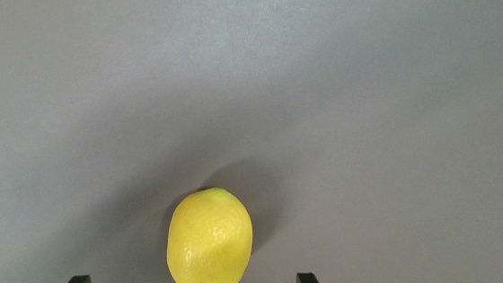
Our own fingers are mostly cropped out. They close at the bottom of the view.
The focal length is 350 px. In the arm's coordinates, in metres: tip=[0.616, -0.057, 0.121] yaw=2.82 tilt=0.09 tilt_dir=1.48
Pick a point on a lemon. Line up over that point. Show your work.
Lemon: at (210, 235)
Where the gripper would land: (198, 215)
Error right in the image ≈ 0.008 m
Error up in the image ≈ -0.012 m
Image right, in the arm's axes = (cos(yaw), sin(yaw)) = (cos(2.82), sin(2.82)) = (-0.949, 0.316)
Image up, in the arm's axes = (-sin(yaw), cos(yaw)) = (-0.316, -0.949)
Move = error right * image right + error up * image up = 0.008 * (-0.949, 0.316) + (-0.012) * (-0.316, -0.949) = (-0.004, 0.014) m
Goal = tip + move = (0.616, -0.057) + (-0.004, 0.014) = (0.612, -0.043) m
Distance to move = sqrt((-0.004)^2 + 0.014^2) = 0.015 m
Lined up before the move (within 0.02 m)? 0.015 < 0.02, so yes
